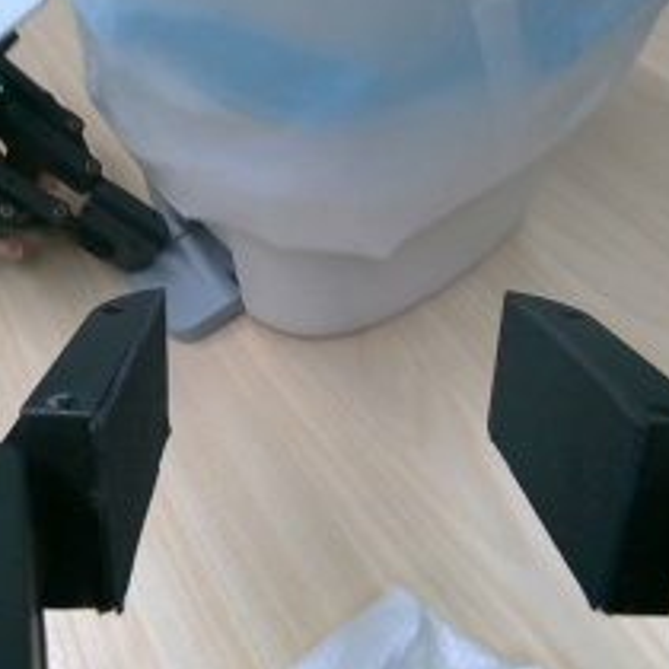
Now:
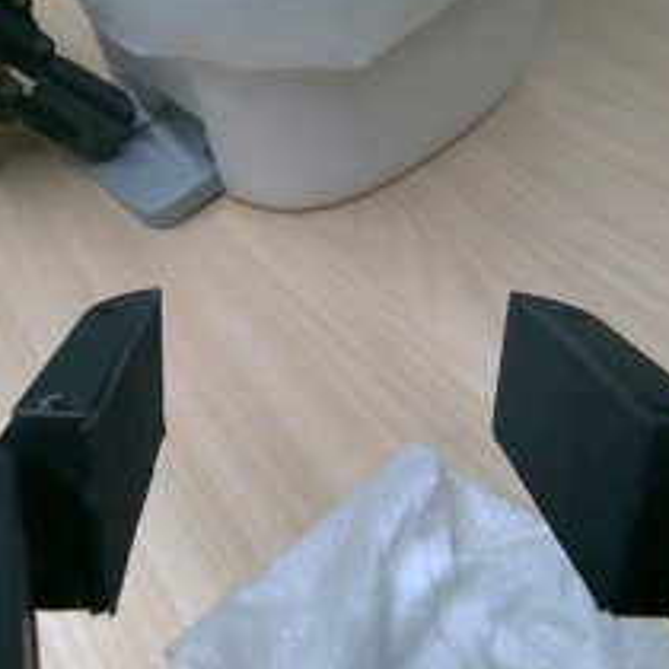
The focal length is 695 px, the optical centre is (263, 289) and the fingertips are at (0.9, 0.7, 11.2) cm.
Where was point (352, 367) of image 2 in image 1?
[349, 500]
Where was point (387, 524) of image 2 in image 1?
[372, 667]
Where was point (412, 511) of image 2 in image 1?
[394, 659]
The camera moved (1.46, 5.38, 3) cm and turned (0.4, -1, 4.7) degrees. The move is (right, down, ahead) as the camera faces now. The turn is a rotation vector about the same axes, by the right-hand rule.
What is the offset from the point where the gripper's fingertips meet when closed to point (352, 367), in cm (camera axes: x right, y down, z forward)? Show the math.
Same point in image 1: (349, 500)
Lens distortion: small
Without the rotation = (349, 500) rotated by (-0.4, 1, -4.7) degrees = (379, 498)
Disparity in y = 498 − 367 = 131 px
Pixels from centre = 498 − 289 = 209 px
Depth = (focal length × move down − pixels from centre × move ahead) ÷ disparity = (695 × 5.38 − 209 × 3) ÷ 131 = (3739.1 − 627) ÷ 131 = 3112.1 ÷ 131 = 23.8 cm
Right of the camera = (x − centre x) × depth ÷ focal length = (352 − 263) × 23.8 ÷ 695 = 3.0 cm
Down from the camera = (y − centre y) × depth ÷ focal length = (367 − 289) × 23.8 ÷ 695 = 2.7 cm
From the fingertips = (right, down, depth) − fingertips = (3.0, 2.7, 23.8) − (0.9, 0.7, 11.2) = (2.1, 2.0, 12.6) cm
Between the fingers? no
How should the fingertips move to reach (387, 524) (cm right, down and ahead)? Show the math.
Same point in image 1: (372, 667)
Lens distortion: small
Without the rotation = (372, 667) rotated by (-0.4, 1, -4.7) degrees = (416, 664)
Disparity in y = 664 − 524 = 140 px
Pixels from centre = 664 − 289 = 375 px
Depth = (focal length × move down − pixels from centre × move ahead) ÷ disparity = (695 × 5.38 − 375 × 3) ÷ 140 = (3739.1 − 1125) ÷ 140 = 2614.1 ÷ 140 = 18.7 cm
Right of the camera = (x − centre x) × depth ÷ focal length = (387 − 263) × 18.7 ÷ 695 = 3.3 cm
Down from the camera = (y − centre y) × depth ÷ focal length = (524 − 289) × 18.7 ÷ 695 = 6.3 cm
From the fingertips = (right, down, depth) − fingertips = (3.3, 6.3, 18.7) − (0.9, 0.7, 11.2) = (2.4, 5.6, 7.5) cm
Between the fingers? no
